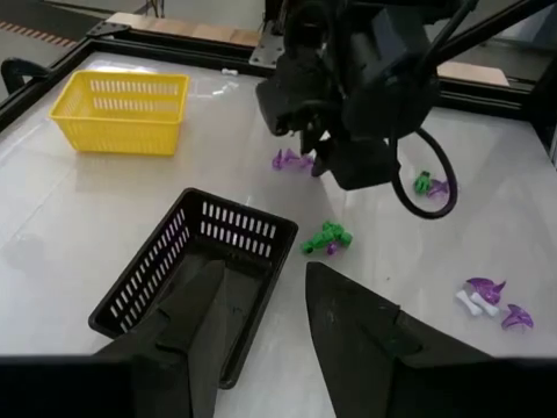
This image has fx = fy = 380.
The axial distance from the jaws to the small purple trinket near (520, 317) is 18.5 cm.
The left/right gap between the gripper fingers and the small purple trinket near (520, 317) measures 24.6 cm right.
